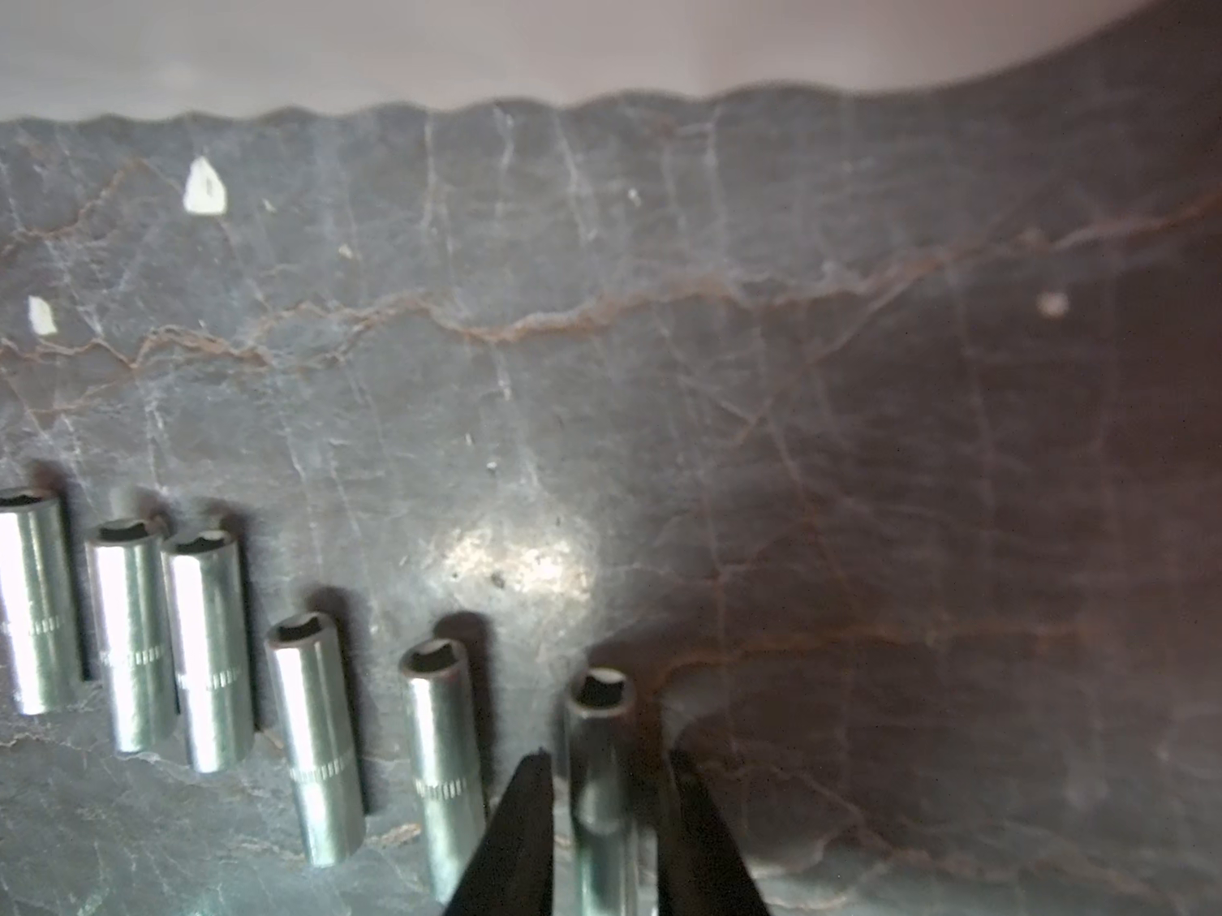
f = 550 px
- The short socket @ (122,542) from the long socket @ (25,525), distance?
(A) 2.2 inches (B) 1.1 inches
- (B) 1.1 inches
